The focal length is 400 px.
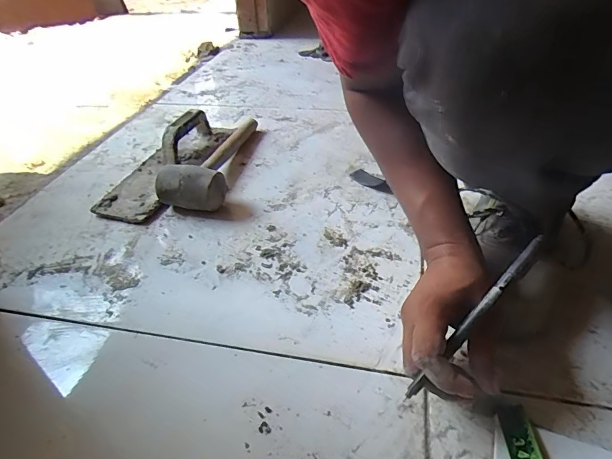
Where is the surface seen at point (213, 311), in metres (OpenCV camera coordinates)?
(-0.102, 0.091, 0.441)

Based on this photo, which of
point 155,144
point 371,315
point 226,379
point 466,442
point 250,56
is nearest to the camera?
point 466,442

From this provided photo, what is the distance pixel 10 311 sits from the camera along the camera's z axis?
46.2 centimetres

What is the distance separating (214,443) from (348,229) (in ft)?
1.014

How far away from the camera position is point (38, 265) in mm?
519

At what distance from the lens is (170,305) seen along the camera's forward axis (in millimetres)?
454

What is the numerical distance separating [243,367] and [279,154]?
0.436 m

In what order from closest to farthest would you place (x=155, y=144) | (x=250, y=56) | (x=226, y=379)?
(x=226, y=379), (x=155, y=144), (x=250, y=56)

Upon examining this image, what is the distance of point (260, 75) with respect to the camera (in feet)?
3.633

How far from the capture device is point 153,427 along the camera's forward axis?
347 millimetres

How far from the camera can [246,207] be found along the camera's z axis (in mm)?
594

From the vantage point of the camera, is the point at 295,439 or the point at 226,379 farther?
the point at 226,379

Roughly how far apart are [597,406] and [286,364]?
0.899 ft

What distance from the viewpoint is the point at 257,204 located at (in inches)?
23.66

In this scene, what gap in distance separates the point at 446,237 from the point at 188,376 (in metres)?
0.274

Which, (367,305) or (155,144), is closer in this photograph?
(367,305)

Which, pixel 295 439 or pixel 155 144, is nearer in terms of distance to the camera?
pixel 295 439

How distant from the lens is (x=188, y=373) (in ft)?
1.263

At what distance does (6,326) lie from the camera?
0.444 metres

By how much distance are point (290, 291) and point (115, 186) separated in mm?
369

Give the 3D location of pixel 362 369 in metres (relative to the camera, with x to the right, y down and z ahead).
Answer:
(0.054, 0.133, 0.380)

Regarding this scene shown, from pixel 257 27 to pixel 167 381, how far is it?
1.184 meters

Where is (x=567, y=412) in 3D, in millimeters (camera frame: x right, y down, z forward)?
(222, 156, 338)
